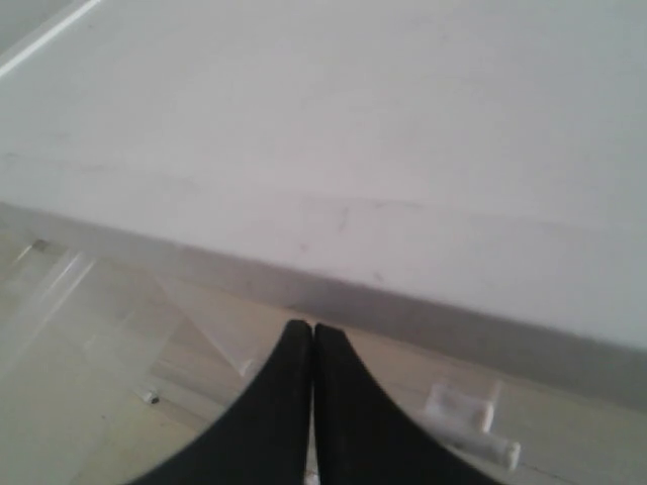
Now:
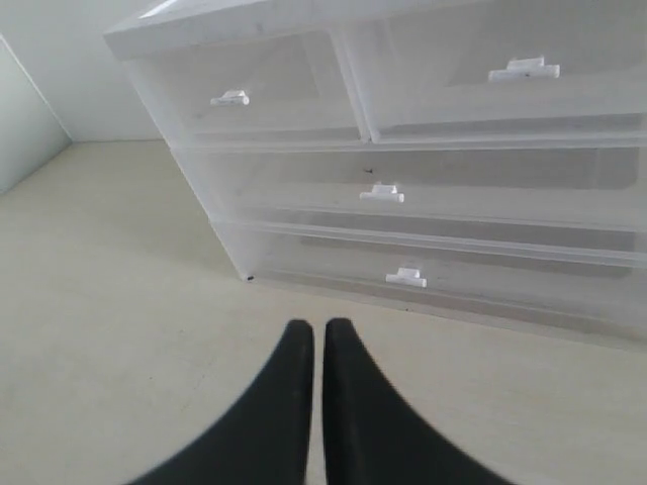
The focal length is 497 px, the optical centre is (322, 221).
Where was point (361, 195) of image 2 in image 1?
hidden
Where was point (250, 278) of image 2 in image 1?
[154, 400]
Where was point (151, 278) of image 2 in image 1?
[44, 378]
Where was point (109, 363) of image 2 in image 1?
out of view
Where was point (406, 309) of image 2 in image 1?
out of view
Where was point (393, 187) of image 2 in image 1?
hidden
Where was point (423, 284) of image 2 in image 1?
out of view
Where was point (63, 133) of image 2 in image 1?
out of view
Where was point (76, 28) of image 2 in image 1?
out of view
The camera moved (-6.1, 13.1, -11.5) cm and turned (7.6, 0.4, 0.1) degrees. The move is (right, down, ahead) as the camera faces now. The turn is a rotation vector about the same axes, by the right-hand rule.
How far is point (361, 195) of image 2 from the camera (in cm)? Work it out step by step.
In image 1: hidden, so can't triangulate
Depth ~ 32.4 cm
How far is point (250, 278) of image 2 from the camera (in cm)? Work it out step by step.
In image 1: (154, 400)
Lens distortion: small
With the camera's turn undone = (154, 400) rotated by (-7.6, -0.4, -0.1) degrees = (140, 480)
Shift in y = 480 - 278 = 202 px
Pixels from centre = 480 - 221 = 259 px
Depth = (focal length * move down - pixels from centre * move ahead) / shift = (497 * 13.1 - 259 * (-11.5)) / 202 = (6510.7 - (-2978.5)) / 202 = 9489.2 / 202 = 47.0 cm
